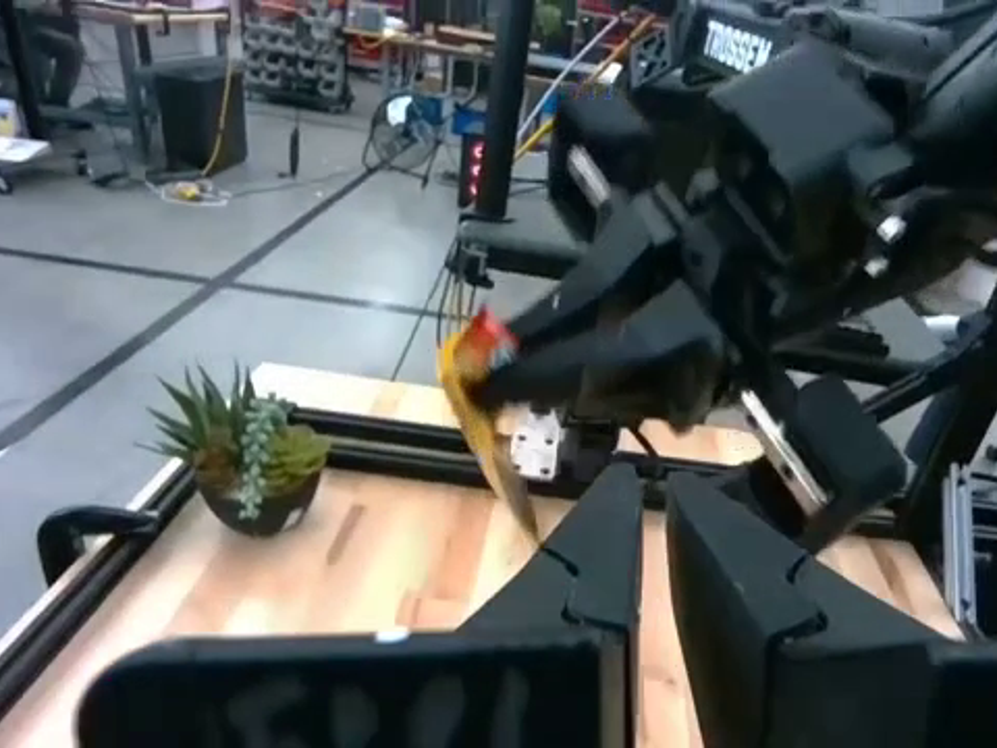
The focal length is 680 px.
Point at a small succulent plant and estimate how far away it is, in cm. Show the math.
Position in the image: (254, 456)
Opposite edges: (197, 481), (262, 397)
Size in pixels = √((262 − 197)² + (481 − 397)²) = 106 px
Real size ≈ 8.3 cm
Depth = focal length × real size / size in pixels = 680 × 8.3 / 106 = 53.2 cm
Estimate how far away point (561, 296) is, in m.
0.224
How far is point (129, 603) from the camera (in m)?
0.505
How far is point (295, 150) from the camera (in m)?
4.616
